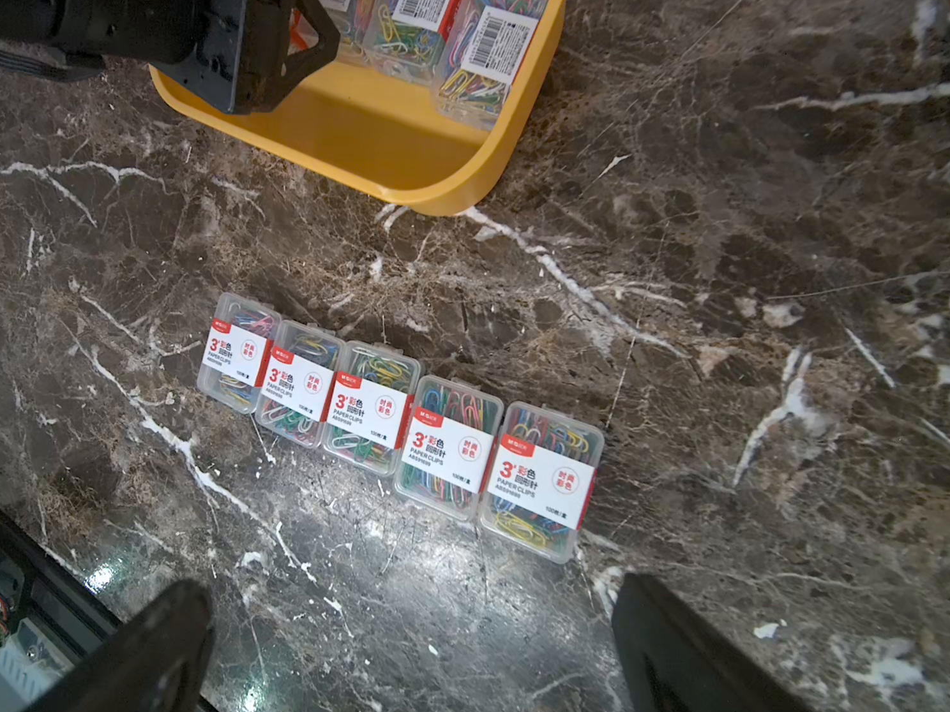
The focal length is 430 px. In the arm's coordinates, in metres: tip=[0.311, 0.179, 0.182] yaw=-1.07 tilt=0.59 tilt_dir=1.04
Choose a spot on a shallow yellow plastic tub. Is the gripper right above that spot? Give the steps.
Shallow yellow plastic tub: pixel (357, 125)
Spot straight below the gripper: (504, 466)
Gap right in the image ≈ -0.100 m
Gap up in the image ≈ 0.202 m
Image right, in the arm's axes = (cos(yaw), sin(yaw)) = (cos(-1.07), sin(-1.07)) = (0.480, -0.877)
Image up, in the arm's axes = (-sin(yaw), cos(yaw)) = (0.877, 0.480)
Move = gap right × image right + gap up × image up = -0.100 × (0.480, -0.877) + 0.202 × (0.877, 0.480) = (0.129, 0.185) m
Goal = tip + move = (0.311, 0.179) + (0.129, 0.185) = (0.440, 0.364) m
Distance to move = √(0.129² + 0.185²) = 0.226 m
Lined up (within 0.02 m)? 0.226 ≥ 0.02, so no
